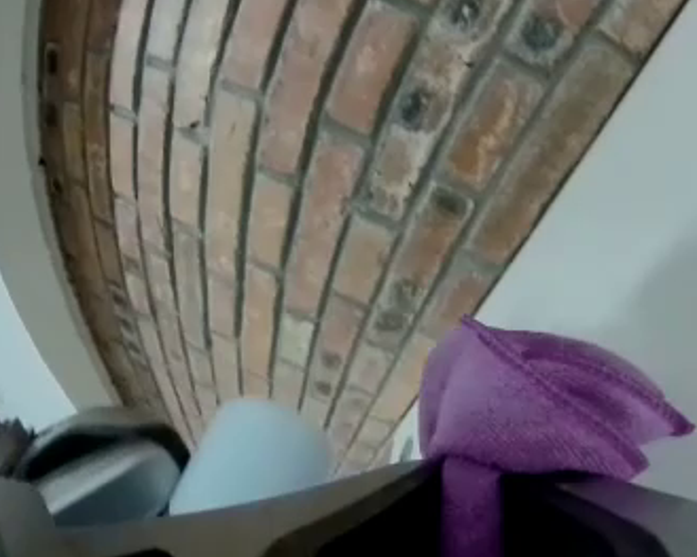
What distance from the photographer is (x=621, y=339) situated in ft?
0.44

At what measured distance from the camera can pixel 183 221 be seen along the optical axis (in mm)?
434

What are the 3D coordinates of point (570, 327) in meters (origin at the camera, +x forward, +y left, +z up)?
(0.185, -0.153, -0.034)

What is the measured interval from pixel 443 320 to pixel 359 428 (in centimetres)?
33.4

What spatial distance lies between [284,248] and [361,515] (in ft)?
1.18

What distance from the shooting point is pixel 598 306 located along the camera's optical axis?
0.16 metres

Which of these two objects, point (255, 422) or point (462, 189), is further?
point (462, 189)

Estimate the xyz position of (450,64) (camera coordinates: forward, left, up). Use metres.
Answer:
(0.238, -0.073, 0.184)

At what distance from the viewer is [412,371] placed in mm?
457

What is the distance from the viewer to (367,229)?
35.3cm

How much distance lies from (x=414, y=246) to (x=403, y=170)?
3.28 inches

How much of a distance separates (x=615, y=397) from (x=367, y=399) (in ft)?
1.63

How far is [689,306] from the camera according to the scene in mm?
93

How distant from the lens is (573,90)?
0.21 m

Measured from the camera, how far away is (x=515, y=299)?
27.9 centimetres

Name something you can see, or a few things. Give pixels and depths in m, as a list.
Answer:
- fan (255, 452): 0.115 m
- purple cloth (537, 403): 0.074 m

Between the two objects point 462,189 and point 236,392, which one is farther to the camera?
point 236,392
